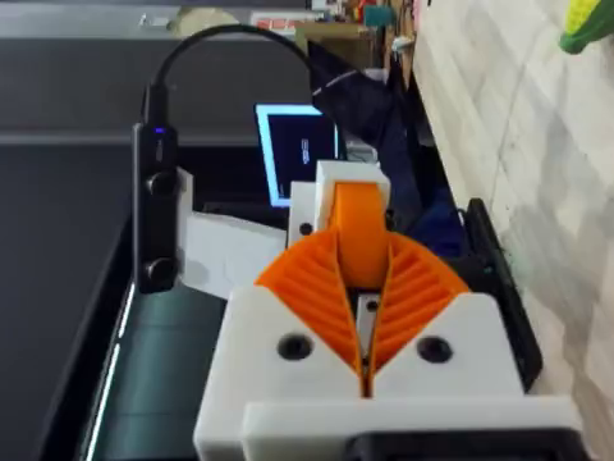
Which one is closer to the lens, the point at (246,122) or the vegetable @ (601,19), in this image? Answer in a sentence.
In this photo, of the point at (246,122) and the vegetable @ (601,19), the one closer to the camera is the vegetable @ (601,19).
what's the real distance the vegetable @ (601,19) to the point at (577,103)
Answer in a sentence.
The real-world distance between the vegetable @ (601,19) and the point at (577,103) is approximately 6.9 cm.
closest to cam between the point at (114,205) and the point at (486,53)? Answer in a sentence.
Comparing how far the point at (114,205) and the point at (486,53) are from the camera, the nearer is the point at (486,53).
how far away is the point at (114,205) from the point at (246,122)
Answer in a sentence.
Measured point to point, the point at (246,122) and the point at (114,205) are 94.4 cm apart.
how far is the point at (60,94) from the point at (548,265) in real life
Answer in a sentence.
In the real scene, the point at (548,265) and the point at (60,94) are separated by 314.1 cm, point to point.
